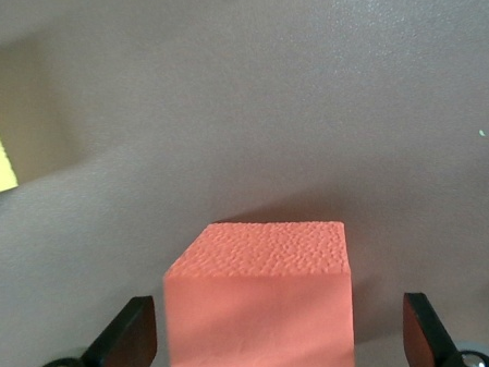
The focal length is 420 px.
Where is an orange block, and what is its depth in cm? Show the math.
Pixel: (259, 315)
Endpoints: (167, 317), (352, 314)
Apparent span = sqrt((352 - 167)^2 + (317 - 314)^2) = 185 px
Actual span ≈ 5.7 cm
Distance = focal length * actual span / apparent span = 420 * 5.7 / 185 = 12.9 cm
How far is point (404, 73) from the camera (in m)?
0.178
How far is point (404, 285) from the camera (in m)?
0.188
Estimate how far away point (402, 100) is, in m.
0.179
